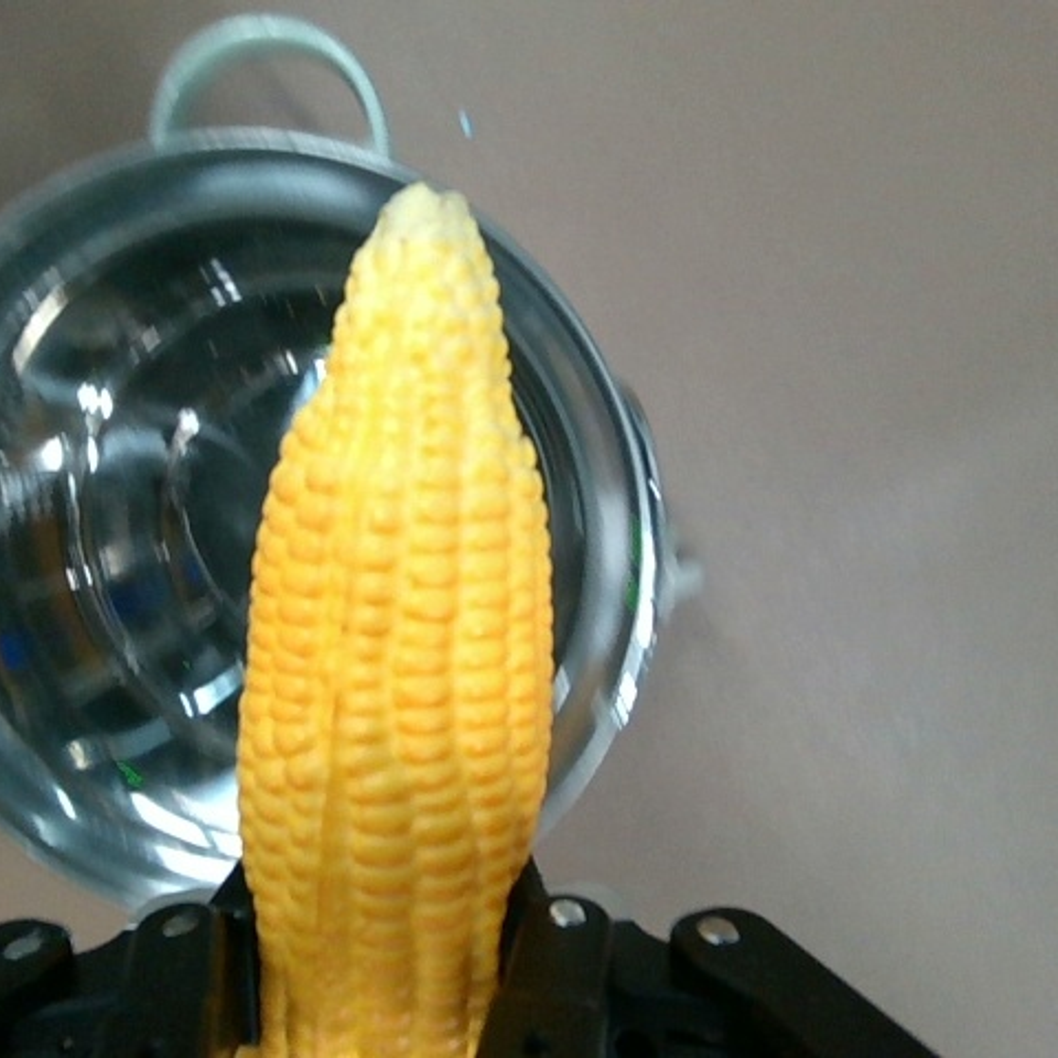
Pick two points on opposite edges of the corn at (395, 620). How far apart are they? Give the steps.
Real span ≈ 4.2 cm
Edges: (250, 620), (552, 620)
Span in the image = 552 - 250 = 302 px
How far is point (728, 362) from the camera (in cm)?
36.2
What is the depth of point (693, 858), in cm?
38.5
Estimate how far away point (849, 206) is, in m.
0.352
